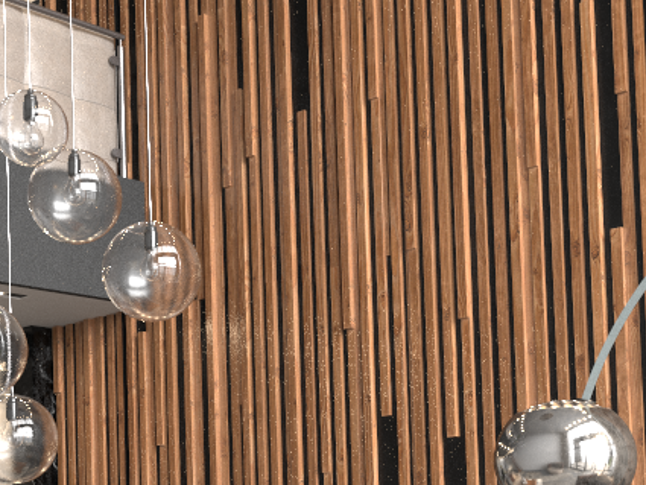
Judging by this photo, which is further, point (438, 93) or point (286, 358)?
point (286, 358)

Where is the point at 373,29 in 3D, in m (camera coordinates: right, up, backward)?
(0.21, 0.86, -5.76)

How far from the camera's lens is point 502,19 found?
17.4 feet

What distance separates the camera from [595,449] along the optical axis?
2.81 metres

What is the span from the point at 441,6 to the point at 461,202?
0.81 meters

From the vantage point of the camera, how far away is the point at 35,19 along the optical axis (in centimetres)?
651

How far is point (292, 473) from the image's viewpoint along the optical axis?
5675mm

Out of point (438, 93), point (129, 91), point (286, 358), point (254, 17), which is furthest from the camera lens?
point (129, 91)

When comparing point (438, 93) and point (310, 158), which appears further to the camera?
point (310, 158)

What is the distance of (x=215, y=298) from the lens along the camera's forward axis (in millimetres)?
6194

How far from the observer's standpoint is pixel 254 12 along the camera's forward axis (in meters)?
6.31

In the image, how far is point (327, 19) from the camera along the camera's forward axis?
596 centimetres

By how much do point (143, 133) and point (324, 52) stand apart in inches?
47.2

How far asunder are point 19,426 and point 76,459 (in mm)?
3422

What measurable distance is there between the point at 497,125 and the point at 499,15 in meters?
0.43

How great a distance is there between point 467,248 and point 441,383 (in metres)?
0.53

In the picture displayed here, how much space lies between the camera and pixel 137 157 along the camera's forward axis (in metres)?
6.76

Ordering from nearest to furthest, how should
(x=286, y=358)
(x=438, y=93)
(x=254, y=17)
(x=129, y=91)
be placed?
(x=438, y=93) → (x=286, y=358) → (x=254, y=17) → (x=129, y=91)

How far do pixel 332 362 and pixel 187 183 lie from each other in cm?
129

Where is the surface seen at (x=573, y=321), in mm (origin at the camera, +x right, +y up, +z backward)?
(911, -286, -4852)

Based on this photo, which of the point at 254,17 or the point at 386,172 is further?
the point at 254,17

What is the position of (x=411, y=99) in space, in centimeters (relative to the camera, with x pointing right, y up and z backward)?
(36, 56, -557)

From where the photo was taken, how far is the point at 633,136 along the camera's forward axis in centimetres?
485
